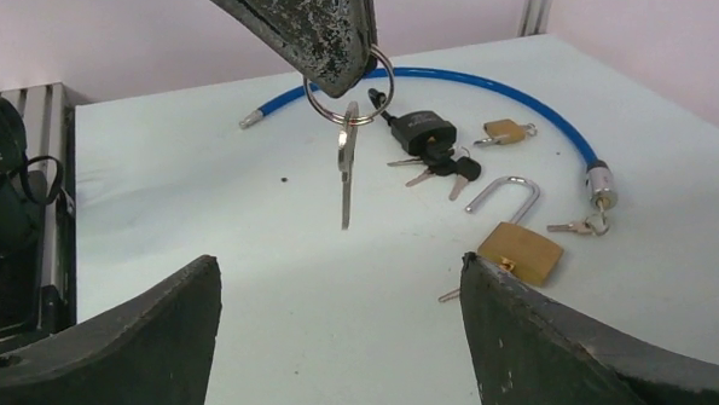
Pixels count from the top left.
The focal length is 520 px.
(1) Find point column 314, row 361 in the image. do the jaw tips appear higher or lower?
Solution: higher
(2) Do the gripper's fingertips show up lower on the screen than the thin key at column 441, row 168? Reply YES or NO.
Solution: YES
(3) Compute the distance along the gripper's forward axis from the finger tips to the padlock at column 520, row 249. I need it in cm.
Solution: about 15.7 cm
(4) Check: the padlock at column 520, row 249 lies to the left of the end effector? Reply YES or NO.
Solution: NO
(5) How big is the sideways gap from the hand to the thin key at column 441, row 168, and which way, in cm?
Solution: 10.0 cm right
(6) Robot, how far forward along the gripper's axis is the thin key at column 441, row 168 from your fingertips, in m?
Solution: about 0.277 m
